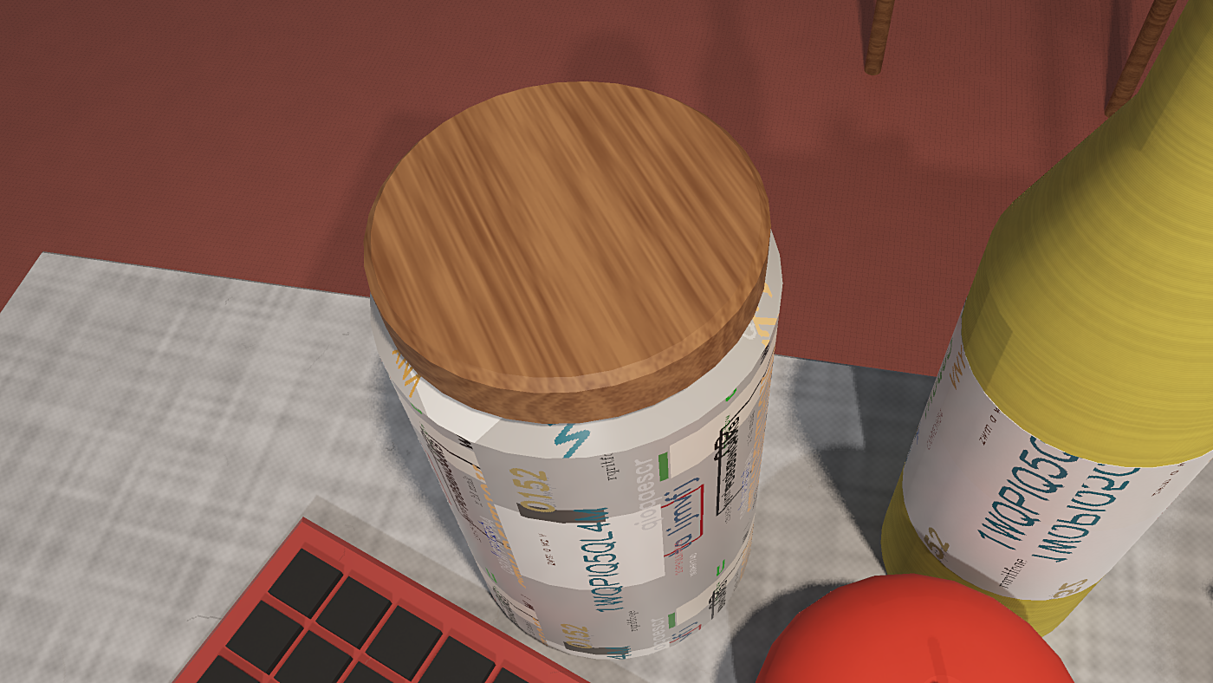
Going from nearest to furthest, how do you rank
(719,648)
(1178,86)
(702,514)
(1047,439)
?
(1178,86)
(1047,439)
(702,514)
(719,648)

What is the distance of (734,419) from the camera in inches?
8.09

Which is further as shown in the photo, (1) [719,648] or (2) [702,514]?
(1) [719,648]

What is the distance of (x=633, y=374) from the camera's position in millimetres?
177

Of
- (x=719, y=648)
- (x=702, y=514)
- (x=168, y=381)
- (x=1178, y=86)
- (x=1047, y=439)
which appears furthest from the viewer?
(x=168, y=381)

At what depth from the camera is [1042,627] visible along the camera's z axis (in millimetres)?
281

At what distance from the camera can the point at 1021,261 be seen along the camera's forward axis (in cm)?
19.0

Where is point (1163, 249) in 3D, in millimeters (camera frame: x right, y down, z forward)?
(93, -15, 165)

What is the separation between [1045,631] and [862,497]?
0.066m

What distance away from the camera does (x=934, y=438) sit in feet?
0.802

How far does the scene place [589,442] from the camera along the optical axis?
18.8 centimetres

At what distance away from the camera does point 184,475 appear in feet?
1.135

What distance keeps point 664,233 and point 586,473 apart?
49 mm

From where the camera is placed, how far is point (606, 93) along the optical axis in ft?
0.713

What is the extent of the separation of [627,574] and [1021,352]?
0.342 feet

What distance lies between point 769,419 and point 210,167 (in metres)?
1.517

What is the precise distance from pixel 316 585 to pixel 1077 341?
0.224m

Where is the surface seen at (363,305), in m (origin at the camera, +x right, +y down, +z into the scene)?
(-0.094, -0.014, 0.383)

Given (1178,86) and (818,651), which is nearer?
(1178,86)

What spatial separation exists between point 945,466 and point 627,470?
0.091 metres

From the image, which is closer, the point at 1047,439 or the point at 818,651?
the point at 1047,439

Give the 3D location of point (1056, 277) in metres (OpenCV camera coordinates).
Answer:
(0.082, -0.012, 0.181)

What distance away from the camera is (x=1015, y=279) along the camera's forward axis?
0.191 m
